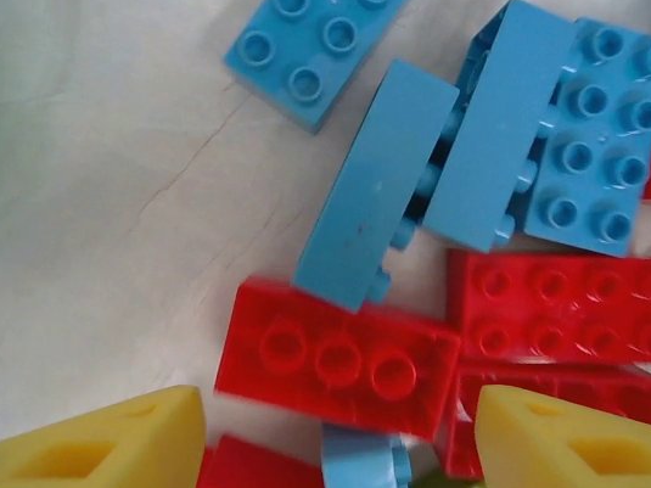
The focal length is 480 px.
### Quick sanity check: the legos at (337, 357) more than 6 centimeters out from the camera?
Yes

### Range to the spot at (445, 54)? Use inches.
5.9 inches

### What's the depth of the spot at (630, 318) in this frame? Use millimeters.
138 millimeters

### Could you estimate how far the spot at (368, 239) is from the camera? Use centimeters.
12.3 centimeters

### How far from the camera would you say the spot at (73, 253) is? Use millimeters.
153 millimeters

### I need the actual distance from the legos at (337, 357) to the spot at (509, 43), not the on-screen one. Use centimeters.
9.5 centimeters

